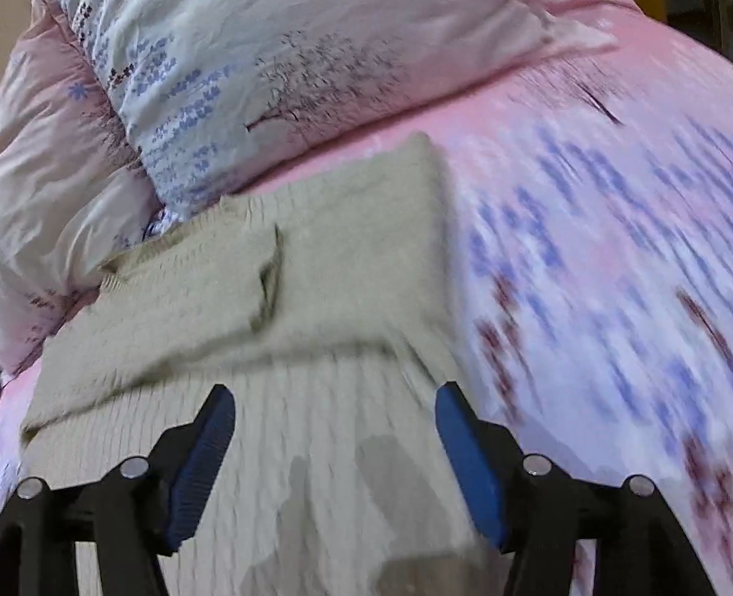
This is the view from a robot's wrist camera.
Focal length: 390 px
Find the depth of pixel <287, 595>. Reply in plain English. It's 12.8 cm away.
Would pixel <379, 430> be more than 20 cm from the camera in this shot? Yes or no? No
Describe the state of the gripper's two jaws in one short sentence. The gripper's jaws are open, with a wide gap between them.
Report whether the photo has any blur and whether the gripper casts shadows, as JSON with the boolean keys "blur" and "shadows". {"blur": true, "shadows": true}
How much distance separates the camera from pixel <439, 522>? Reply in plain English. The camera is 12.4 cm from pixel <439, 522>.
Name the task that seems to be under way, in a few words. Folding a garment on a bed
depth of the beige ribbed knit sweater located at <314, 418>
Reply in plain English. It's about 17.5 cm away.
